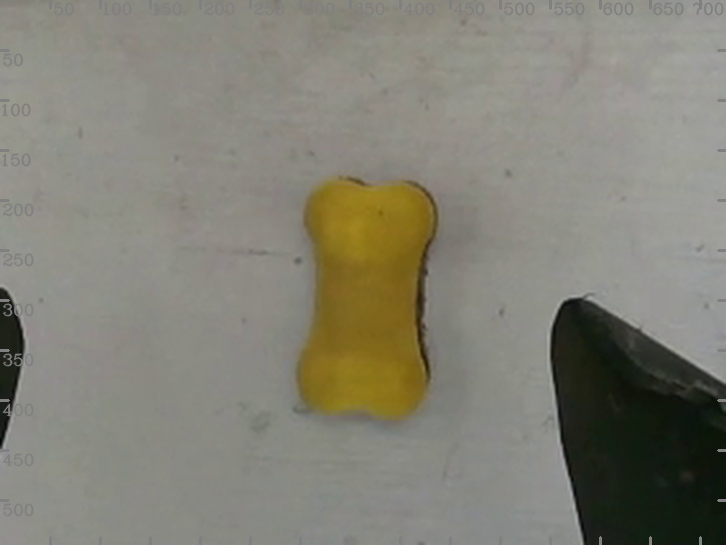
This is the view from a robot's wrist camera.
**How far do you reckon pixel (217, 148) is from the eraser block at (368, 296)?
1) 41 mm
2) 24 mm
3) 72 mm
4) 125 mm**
3) 72 mm

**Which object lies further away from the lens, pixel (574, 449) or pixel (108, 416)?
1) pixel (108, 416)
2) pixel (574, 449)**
1) pixel (108, 416)

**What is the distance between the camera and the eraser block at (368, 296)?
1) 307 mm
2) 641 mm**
1) 307 mm

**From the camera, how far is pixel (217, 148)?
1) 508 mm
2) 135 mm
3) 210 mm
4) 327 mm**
4) 327 mm

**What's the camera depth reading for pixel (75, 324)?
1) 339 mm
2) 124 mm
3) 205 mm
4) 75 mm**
1) 339 mm

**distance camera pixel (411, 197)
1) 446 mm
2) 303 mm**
2) 303 mm

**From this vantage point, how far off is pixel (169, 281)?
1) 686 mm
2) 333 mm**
2) 333 mm

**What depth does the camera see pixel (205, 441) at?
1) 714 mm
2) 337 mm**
2) 337 mm

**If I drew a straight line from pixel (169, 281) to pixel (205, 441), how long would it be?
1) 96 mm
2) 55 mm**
2) 55 mm

